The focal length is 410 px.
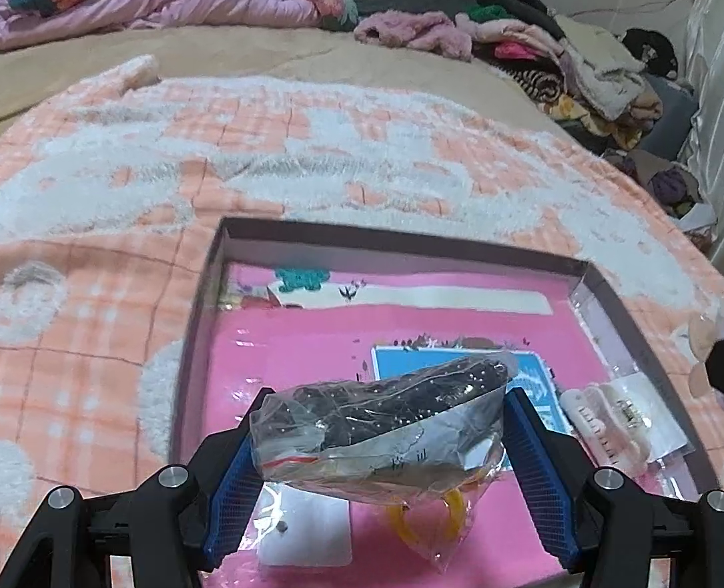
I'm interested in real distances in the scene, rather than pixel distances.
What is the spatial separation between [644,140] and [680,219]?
0.52 metres

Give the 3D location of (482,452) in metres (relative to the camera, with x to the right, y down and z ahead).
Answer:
(0.031, 0.042, 0.099)

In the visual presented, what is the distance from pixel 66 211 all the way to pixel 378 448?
1.106 feet

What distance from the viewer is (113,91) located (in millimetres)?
470

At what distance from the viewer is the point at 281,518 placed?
6.10 inches

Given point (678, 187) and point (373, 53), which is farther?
point (678, 187)

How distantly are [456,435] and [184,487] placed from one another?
62 millimetres

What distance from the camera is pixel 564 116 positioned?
1.42m

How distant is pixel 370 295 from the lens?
280 mm

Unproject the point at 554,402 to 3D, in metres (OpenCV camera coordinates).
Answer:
(0.126, 0.072, 0.242)

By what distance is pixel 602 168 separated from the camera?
25.51 inches

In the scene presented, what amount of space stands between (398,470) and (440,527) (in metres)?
0.11

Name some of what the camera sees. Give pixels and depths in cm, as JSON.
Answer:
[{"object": "shallow pink-lined cardboard box", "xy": [390, 244], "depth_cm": 28.8}]

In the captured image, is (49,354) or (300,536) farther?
(49,354)

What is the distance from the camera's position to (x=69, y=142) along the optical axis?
1.189 ft

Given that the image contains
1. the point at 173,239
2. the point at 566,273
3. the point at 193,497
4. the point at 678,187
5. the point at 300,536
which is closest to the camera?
the point at 193,497

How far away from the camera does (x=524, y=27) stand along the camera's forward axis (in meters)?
1.29

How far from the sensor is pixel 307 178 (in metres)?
0.38
